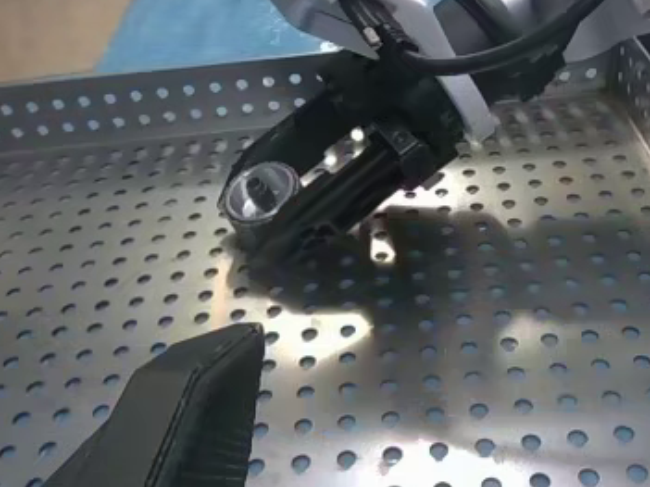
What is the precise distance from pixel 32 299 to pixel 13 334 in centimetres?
2.2

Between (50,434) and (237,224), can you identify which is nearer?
(50,434)

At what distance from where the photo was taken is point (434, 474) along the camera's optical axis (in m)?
0.216

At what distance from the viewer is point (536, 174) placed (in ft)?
1.103

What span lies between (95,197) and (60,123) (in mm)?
64

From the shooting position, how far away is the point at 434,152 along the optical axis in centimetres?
28.5

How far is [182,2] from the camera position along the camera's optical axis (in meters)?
0.597

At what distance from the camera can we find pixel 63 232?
0.356m

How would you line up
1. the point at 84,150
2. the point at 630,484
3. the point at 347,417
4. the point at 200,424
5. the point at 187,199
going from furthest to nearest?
the point at 84,150 > the point at 187,199 > the point at 347,417 > the point at 630,484 > the point at 200,424

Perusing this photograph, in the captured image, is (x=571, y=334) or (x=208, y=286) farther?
(x=208, y=286)

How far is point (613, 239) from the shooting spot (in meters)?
0.290

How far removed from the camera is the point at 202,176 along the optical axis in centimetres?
38.0

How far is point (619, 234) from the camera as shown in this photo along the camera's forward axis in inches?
11.58

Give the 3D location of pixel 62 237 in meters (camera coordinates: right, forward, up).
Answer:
(-0.122, 0.352, 0.002)

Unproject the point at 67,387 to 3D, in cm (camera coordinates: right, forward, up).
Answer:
(-9.4, 27.4, -5.4)

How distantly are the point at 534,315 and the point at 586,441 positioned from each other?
2.34 inches

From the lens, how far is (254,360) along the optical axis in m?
0.099

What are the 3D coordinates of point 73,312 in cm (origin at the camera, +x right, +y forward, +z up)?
(-10.3, 30.7, -2.9)

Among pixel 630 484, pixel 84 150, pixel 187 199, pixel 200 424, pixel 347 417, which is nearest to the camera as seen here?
pixel 200 424

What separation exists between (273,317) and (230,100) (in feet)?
0.537

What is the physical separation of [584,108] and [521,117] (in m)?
0.034

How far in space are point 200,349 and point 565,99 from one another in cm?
34.6

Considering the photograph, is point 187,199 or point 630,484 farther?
point 187,199
